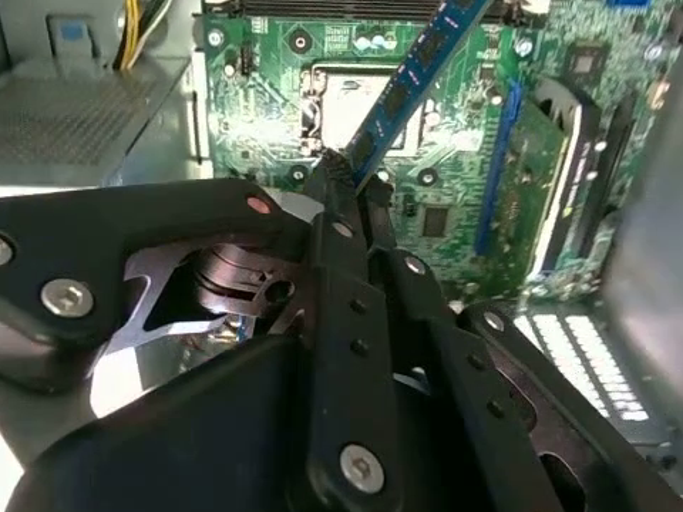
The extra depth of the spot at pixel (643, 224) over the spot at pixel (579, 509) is 9.3 inches.
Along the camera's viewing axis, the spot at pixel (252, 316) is 4.6 inches out.
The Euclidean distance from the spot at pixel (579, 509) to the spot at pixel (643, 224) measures 10.9 inches.
